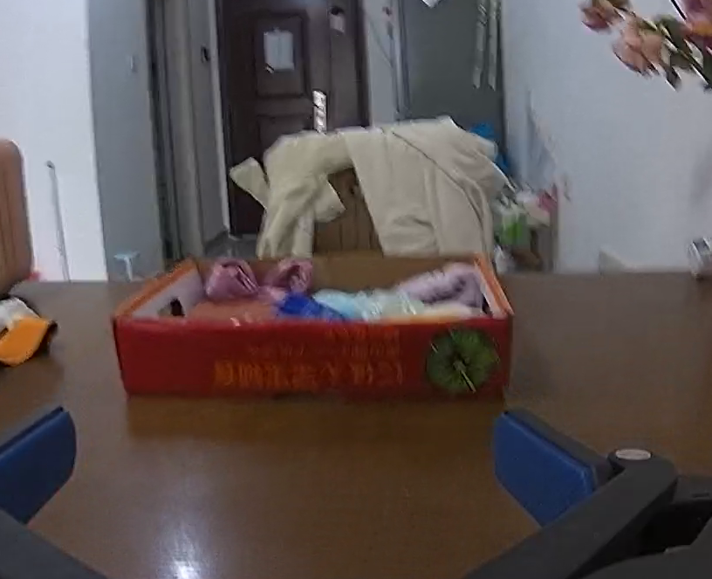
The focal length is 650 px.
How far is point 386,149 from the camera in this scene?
54.80 inches

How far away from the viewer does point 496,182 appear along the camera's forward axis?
134.8cm

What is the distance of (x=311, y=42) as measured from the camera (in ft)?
15.70

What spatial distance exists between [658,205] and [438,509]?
1142mm

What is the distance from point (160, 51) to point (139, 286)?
3548 millimetres

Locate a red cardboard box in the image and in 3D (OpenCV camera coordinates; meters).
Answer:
(311, 361), at (-0.034, 0.057, 0.511)

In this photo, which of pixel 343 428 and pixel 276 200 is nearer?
pixel 343 428

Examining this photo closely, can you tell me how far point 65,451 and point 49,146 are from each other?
319.2cm

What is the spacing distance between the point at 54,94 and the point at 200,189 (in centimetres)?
184.2

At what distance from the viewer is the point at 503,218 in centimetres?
219.6

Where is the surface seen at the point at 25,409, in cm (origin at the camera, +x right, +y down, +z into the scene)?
(-28.1, 10.6, 50.0)

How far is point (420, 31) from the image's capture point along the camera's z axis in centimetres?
311.1

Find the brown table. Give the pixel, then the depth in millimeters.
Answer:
(285, 486), 400 millimeters

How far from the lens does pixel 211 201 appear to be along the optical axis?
4847 mm

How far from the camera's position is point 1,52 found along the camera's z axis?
108.10 inches

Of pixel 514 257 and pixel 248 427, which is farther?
pixel 514 257

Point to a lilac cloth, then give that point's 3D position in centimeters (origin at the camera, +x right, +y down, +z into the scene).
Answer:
[447,286], at (9.3, -0.3, 66.2)

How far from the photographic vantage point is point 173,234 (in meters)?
4.16

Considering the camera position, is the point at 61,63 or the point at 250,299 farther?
the point at 61,63

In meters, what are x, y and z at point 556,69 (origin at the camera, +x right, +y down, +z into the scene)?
(0.702, -0.742, 2.071)
